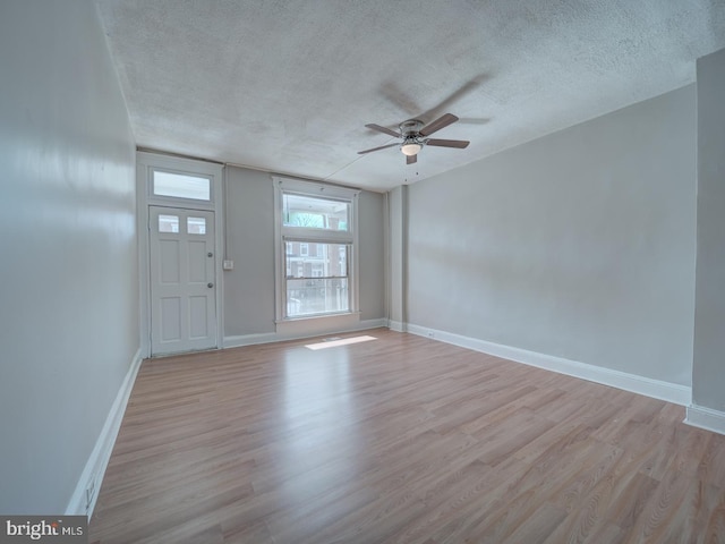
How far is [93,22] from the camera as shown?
1.74m

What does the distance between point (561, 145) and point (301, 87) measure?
9.63 feet

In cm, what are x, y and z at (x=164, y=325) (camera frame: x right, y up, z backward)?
(-272, -74, -404)

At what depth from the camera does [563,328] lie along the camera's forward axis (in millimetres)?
3385

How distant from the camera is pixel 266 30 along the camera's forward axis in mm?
1972

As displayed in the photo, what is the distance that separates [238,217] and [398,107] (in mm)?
2918

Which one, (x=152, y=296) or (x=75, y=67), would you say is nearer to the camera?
(x=75, y=67)

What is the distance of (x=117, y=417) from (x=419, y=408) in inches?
92.1

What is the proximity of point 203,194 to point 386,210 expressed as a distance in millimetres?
3290

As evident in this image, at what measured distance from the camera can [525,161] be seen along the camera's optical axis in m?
3.72

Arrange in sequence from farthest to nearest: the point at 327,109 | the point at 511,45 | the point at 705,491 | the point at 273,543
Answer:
the point at 327,109 → the point at 511,45 → the point at 705,491 → the point at 273,543

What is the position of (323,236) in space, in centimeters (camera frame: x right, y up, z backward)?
(-71, 65, -531)

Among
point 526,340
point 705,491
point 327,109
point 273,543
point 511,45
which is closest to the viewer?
point 273,543

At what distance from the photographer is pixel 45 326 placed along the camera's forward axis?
1.04 metres

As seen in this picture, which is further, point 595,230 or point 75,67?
point 595,230

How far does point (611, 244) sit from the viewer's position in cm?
302

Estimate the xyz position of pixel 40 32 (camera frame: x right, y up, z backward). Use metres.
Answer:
(-1.15, 0.86, -1.05)

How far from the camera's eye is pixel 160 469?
69.5 inches

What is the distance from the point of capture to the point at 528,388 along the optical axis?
9.71ft

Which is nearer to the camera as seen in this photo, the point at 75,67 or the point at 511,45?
the point at 75,67

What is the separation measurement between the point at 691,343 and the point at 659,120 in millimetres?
2027

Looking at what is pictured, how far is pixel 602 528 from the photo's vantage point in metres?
1.38

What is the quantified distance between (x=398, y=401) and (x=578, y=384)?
1959 millimetres
